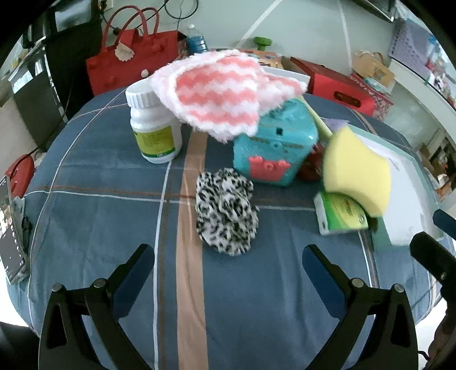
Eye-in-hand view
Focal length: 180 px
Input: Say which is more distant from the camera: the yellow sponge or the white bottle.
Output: the white bottle
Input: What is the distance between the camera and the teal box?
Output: 15.2 cm
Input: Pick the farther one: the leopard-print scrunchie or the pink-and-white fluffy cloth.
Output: the leopard-print scrunchie
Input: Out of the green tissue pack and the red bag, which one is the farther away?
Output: the red bag
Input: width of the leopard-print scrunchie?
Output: 6.1 cm
